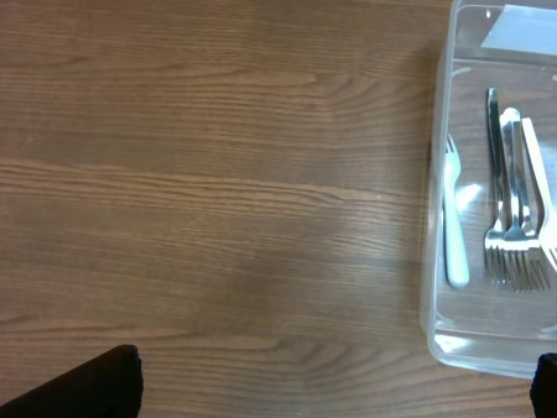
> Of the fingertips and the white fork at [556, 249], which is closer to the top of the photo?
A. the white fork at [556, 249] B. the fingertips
A
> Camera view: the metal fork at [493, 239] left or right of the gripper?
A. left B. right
B
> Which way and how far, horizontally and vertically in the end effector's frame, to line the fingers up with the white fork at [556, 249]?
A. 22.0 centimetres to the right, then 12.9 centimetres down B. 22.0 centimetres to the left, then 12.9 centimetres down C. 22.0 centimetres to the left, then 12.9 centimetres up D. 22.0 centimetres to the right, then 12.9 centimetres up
A
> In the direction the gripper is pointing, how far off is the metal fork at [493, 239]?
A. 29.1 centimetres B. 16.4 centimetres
A
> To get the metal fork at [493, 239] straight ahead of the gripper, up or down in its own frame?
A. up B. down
B
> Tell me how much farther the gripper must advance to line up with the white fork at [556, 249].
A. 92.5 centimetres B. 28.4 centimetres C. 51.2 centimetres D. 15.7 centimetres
B
